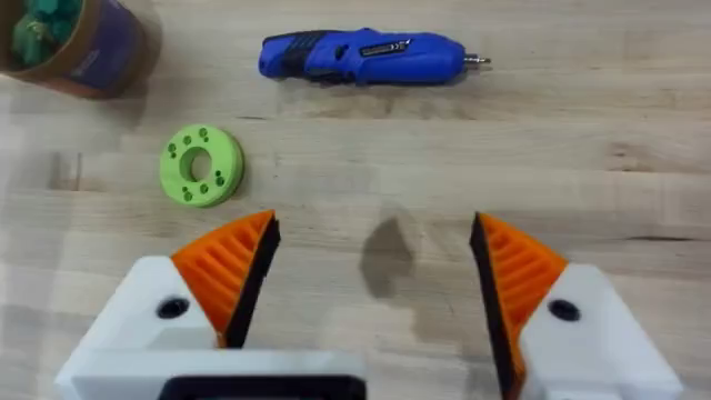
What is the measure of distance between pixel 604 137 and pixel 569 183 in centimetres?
5.4

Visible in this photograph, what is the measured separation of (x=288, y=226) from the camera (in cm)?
42.1

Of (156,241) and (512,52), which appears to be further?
(156,241)

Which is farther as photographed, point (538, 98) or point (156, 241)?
point (156, 241)

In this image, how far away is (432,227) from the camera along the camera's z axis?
39.3 cm

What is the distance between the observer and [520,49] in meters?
0.398

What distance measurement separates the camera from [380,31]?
42.9 cm

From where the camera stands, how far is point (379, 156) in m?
0.412

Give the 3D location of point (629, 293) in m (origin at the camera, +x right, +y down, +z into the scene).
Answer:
(0.235, 0.087, 0.354)

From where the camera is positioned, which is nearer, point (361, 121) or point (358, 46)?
point (358, 46)

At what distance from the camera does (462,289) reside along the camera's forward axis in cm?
38.1

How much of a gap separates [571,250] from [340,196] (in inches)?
8.73

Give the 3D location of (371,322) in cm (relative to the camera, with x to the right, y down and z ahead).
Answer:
(1.1, 12.4, 39.3)

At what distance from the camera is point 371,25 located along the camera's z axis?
0.432 metres

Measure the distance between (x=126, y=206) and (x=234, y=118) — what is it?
0.161 metres

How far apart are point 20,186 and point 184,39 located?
27.0cm

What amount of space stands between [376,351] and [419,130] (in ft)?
0.722

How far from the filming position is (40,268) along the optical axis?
473 millimetres

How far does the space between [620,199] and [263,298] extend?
35.2 centimetres

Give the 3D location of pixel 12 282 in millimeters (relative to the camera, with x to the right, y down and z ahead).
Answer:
(-409, 104, 478)

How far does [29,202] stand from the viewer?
487 millimetres
